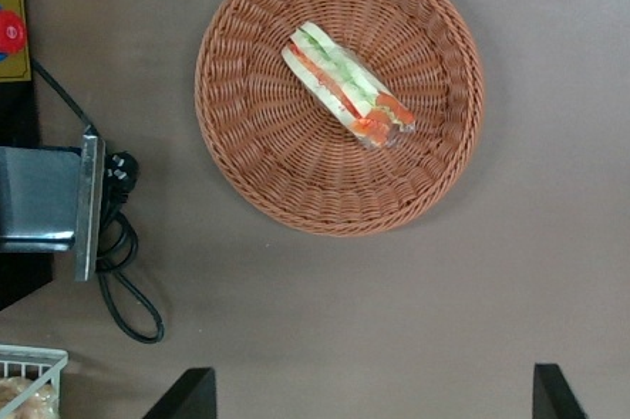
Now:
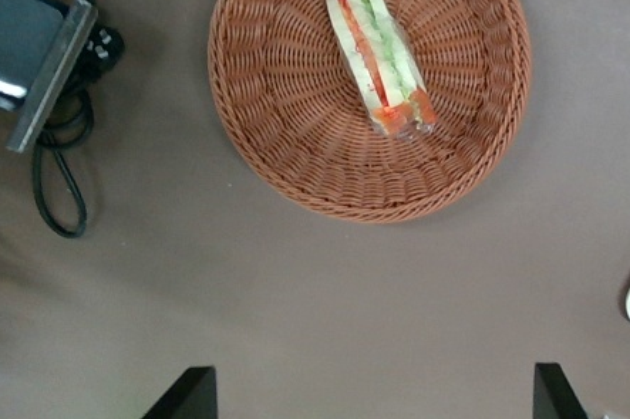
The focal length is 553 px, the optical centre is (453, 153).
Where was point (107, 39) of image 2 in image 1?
[121, 162]
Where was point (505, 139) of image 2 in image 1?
[477, 109]
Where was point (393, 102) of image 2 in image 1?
[364, 113]
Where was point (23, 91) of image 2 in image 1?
[71, 231]
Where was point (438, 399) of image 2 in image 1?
[522, 364]
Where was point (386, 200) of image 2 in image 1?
[400, 203]
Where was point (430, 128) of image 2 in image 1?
[412, 127]
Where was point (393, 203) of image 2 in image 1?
[406, 202]
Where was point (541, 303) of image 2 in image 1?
[575, 242]
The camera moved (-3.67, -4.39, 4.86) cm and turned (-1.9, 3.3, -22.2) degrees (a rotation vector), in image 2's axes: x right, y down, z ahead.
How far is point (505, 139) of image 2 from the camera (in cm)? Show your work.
In image 1: (477, 109)
Lens distortion: small
With the camera's turn undone = (477, 109) rotated by (1.9, -3.3, 22.2) degrees = (464, 97)
Shift in y = 97 − 139 = -42 px
Pixels from centre = 97 − 153 = -56 px
Depth = (focal length × move down − pixels from centre × move ahead) / shift = (553 × (-4.39) − (-56) × 4.86) / (-42) = (-2427.67 − (-272.16)) / (-42) = -2155.51 / (-42) = 51.3 cm
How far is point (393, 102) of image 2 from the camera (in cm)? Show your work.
In image 1: (364, 113)
Lens distortion: small
With the camera's turn undone = (364, 113) rotated by (1.9, -3.3, 22.2) degrees = (357, 57)
Shift in y = 57 − 102 = -45 px
Pixels from centre = 57 − 153 = -96 px
Depth = (focal length × move down − pixels from centre × move ahead) / shift = (553 × (-4.39) − (-96) × 4.86) / (-45) = (-2427.67 − (-466.56)) / (-45) = -1961.11 / (-45) = 43.6 cm
